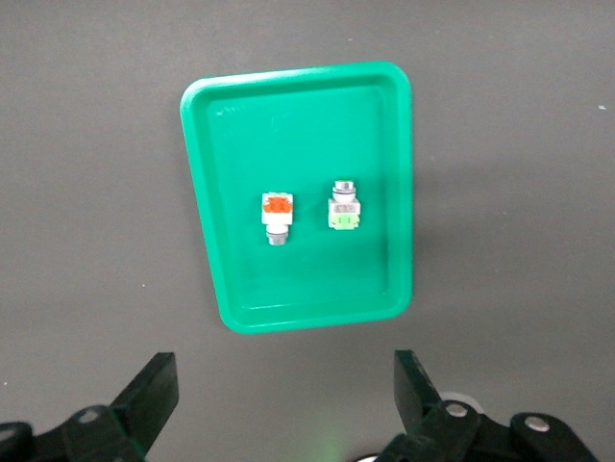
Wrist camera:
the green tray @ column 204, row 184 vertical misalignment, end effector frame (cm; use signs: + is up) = 9.8
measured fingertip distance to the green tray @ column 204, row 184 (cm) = 33.1
